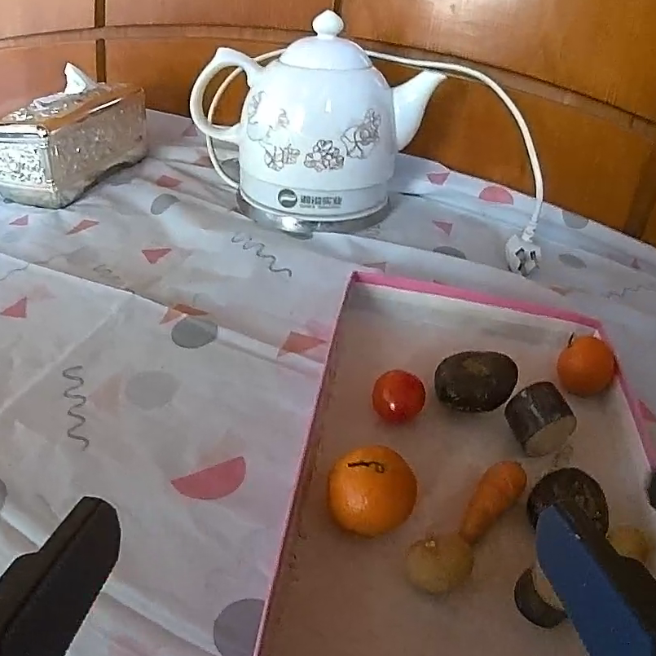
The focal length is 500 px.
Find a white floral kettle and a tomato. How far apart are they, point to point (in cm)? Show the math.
White floral kettle: at (319, 132), depth ~ 38.5 cm
Tomato: at (396, 394), depth ~ 25.9 cm
Difference across the image ~ 20.7 cm
Depth difference = 38.5 - 25.9 = 12.6 cm
Straight-line distance = sqrt(difference across the image**2 + depth difference**2) = sqrt(20.7**2 + 12.6**2) = 24.2 cm
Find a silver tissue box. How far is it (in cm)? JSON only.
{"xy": [52, 147], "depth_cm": 41.9}
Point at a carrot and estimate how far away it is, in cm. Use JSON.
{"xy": [500, 485], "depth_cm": 22.3}
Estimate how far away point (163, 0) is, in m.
0.527
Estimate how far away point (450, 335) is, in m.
0.336
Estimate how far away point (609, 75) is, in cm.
40.1
